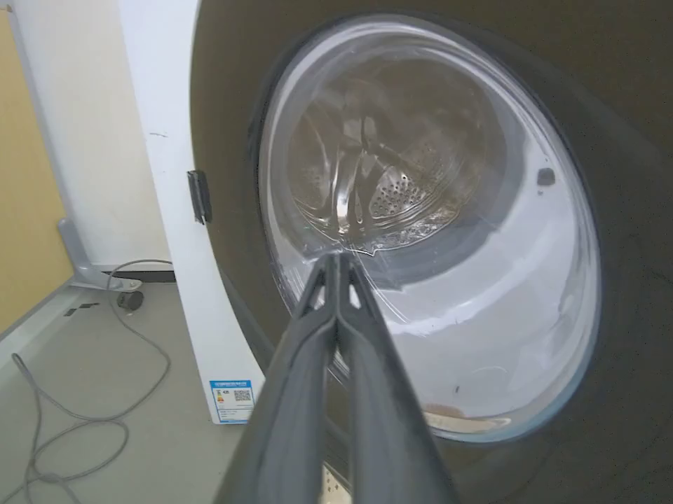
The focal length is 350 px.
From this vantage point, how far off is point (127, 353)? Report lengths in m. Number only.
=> 0.844
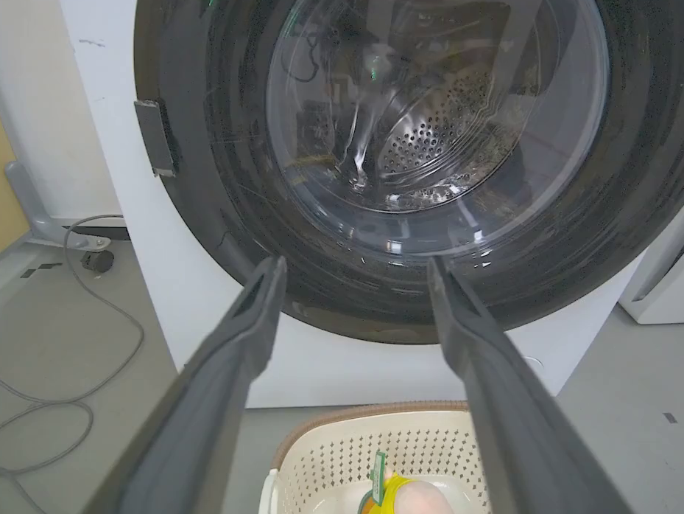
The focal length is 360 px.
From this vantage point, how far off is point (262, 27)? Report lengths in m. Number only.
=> 0.287
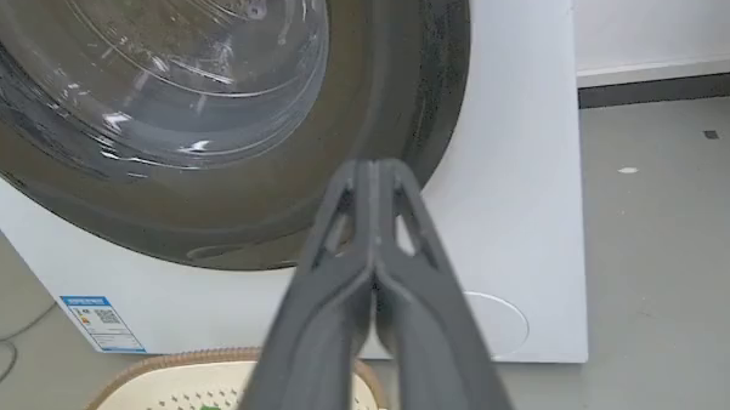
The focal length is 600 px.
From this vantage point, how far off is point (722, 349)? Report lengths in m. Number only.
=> 0.638
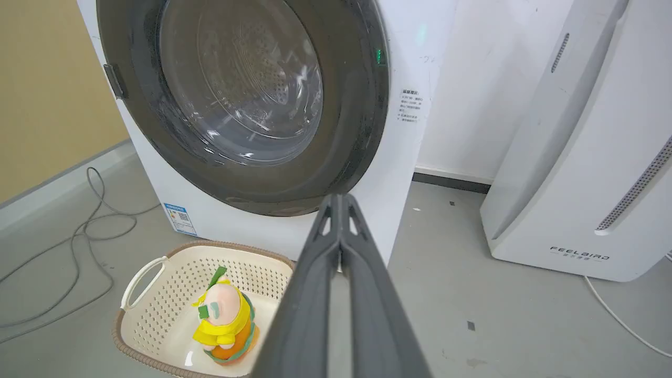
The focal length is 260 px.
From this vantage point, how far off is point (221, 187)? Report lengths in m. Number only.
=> 0.525
